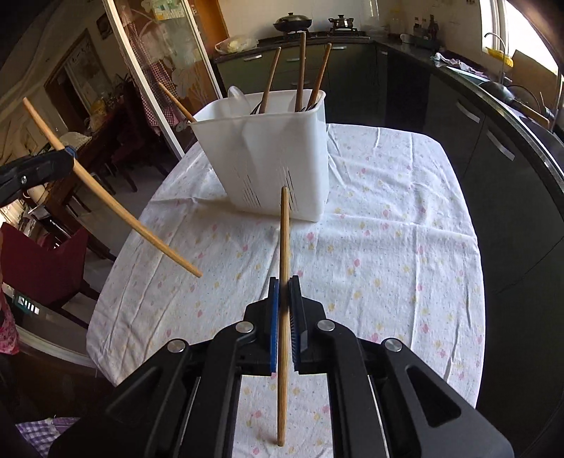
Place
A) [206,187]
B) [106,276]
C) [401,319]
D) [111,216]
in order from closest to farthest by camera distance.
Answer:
[401,319] → [206,187] → [106,276] → [111,216]

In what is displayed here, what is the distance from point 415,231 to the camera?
24.1cm

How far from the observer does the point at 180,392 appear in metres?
0.05

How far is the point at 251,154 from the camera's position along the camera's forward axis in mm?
216

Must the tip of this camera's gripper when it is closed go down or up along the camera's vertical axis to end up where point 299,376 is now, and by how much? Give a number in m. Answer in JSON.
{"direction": "down", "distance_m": 0.109}

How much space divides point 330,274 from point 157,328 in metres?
0.24

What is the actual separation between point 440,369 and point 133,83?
1.94m

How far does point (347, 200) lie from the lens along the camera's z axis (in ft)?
0.98

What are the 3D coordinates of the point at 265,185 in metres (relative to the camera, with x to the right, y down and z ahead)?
(-0.016, -0.056, 0.253)

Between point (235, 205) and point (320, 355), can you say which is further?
point (235, 205)

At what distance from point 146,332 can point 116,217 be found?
79.78 inches

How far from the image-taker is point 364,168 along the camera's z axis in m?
0.33

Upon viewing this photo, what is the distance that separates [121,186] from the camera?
1987 mm

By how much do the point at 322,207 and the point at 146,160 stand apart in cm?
264.8

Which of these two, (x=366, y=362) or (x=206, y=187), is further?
(x=206, y=187)

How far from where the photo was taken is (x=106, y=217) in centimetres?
173.6

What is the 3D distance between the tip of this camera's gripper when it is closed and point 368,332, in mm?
131

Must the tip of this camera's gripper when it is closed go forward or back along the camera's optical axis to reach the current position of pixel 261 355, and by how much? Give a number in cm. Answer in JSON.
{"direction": "back", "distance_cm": 6.0}

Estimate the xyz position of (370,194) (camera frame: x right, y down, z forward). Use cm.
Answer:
(13.4, -5.7, 29.8)

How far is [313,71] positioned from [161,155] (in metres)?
1.78

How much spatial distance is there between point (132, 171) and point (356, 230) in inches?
109.06

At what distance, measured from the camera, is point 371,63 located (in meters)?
1.20

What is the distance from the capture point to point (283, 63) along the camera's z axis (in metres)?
1.32

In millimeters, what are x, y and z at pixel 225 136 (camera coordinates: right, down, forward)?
(-57, -100, 204)

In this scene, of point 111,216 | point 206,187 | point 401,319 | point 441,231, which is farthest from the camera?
point 111,216

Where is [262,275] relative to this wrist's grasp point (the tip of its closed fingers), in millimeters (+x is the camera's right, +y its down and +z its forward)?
(-22, 15, 131)

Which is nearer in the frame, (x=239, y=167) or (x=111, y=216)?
(x=239, y=167)
